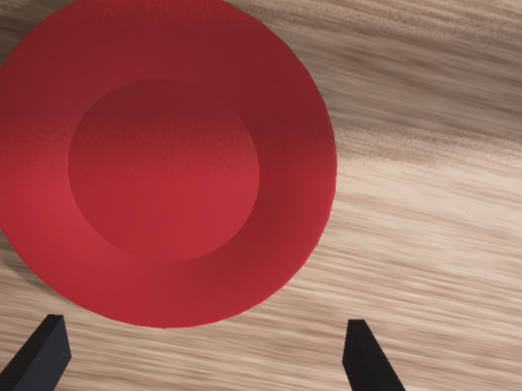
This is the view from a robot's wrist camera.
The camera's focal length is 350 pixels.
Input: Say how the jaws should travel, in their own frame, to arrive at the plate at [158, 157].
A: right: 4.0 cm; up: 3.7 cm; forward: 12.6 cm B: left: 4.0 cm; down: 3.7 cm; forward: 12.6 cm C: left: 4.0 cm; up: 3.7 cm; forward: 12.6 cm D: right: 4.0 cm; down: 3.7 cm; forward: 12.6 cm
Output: C
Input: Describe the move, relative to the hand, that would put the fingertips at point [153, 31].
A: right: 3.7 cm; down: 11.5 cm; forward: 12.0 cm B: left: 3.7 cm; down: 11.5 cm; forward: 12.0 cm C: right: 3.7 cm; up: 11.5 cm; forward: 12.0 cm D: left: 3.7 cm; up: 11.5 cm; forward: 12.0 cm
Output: D
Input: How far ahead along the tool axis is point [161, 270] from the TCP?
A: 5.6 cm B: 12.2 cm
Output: B
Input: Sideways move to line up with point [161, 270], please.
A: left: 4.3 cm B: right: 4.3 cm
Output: A
